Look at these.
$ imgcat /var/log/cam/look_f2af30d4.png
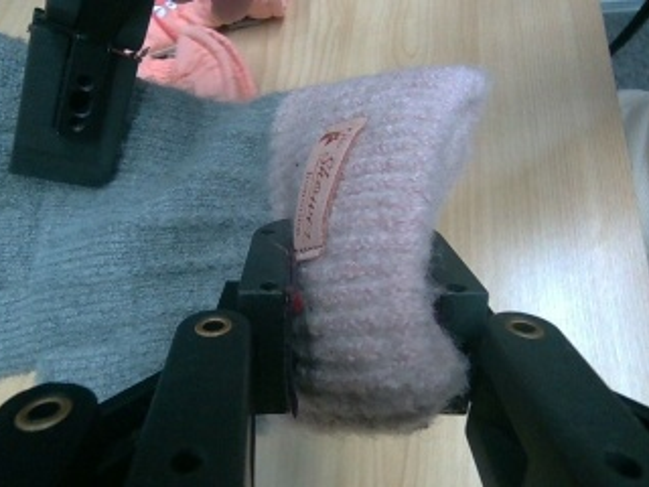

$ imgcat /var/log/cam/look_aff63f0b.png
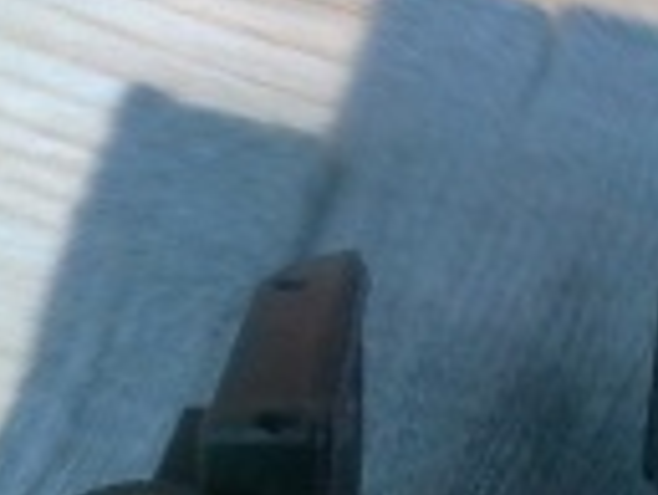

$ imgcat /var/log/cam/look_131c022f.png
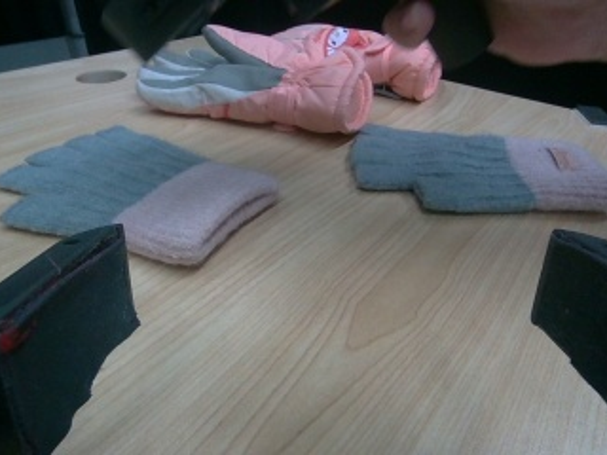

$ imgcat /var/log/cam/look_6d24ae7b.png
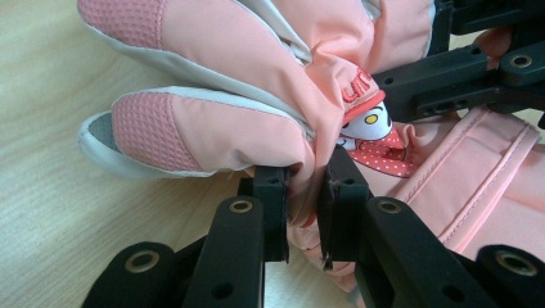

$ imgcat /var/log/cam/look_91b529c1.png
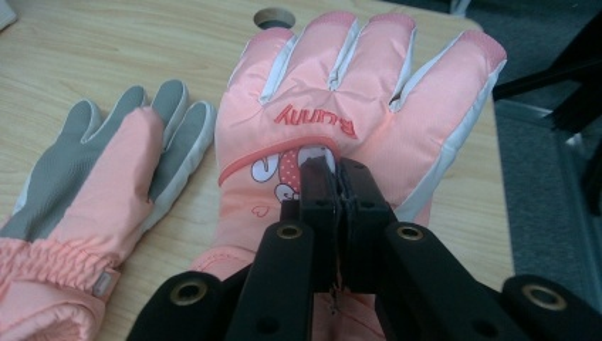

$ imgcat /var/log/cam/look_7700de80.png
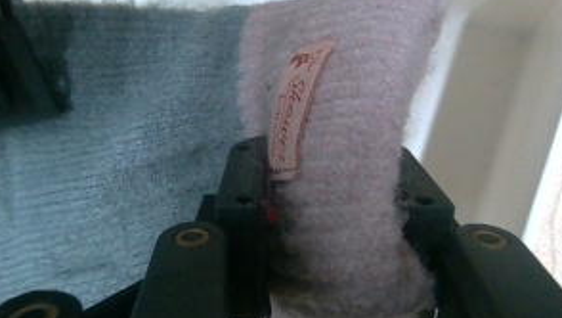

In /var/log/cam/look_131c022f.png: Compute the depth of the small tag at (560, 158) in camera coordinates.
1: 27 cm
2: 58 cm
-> 1
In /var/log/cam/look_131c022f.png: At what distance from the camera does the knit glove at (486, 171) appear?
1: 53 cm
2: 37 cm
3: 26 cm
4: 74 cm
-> 3
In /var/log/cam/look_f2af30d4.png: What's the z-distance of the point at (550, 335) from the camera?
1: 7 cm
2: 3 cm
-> 1
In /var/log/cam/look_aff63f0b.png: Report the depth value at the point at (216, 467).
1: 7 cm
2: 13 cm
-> 1
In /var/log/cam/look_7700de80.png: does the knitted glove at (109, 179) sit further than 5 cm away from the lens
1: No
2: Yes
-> 2
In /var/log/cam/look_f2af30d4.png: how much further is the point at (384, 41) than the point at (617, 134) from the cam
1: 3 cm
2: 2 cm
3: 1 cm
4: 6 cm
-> 4
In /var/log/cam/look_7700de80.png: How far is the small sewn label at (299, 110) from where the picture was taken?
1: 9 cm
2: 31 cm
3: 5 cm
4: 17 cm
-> 1
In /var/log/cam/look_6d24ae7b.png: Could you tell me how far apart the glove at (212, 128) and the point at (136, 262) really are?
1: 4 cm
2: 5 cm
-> 1
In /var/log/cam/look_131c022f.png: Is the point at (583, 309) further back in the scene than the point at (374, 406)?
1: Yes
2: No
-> 2
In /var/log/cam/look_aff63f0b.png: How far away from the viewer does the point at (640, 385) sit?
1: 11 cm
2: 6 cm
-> 1
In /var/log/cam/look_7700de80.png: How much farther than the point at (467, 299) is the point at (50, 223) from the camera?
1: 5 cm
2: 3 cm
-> 1
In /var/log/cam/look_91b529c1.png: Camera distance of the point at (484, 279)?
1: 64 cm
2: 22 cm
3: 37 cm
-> 2
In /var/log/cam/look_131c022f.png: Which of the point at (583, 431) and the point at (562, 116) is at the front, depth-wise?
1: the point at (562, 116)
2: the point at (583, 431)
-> 2
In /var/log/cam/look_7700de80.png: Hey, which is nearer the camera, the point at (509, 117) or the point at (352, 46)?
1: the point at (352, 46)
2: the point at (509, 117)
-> 1
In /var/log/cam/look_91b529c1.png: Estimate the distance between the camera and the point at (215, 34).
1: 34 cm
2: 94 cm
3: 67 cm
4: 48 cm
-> 1
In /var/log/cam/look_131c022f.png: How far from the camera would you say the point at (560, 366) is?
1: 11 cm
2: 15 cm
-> 2
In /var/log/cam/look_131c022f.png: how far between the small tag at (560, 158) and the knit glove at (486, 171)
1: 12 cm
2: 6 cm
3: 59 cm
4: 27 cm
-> 2
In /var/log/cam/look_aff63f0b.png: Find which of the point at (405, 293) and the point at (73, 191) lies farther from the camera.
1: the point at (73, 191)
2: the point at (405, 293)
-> 1
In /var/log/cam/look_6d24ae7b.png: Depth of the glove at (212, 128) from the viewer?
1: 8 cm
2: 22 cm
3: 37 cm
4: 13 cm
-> 1
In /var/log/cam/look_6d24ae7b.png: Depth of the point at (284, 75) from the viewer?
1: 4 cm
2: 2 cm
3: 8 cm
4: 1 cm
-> 3
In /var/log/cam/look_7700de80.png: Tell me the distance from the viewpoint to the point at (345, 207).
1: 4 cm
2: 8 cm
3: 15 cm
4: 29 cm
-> 2
